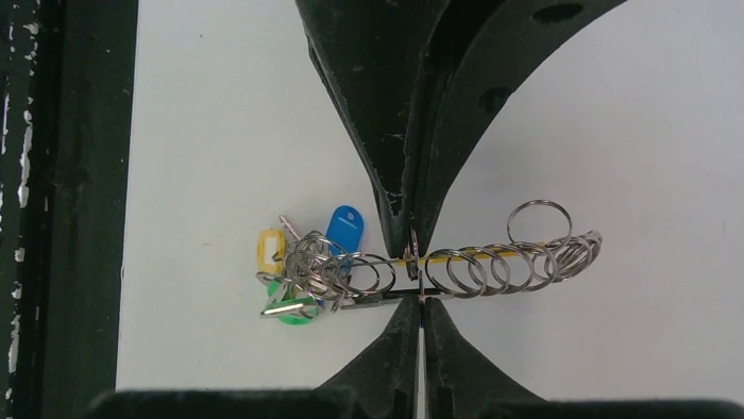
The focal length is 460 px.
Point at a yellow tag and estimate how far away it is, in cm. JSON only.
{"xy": [273, 241], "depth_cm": 25.8}
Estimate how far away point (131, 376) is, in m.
0.240
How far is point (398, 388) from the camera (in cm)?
7.9
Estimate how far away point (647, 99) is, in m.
0.424
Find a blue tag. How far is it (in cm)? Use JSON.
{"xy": [344, 225], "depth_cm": 27.6}
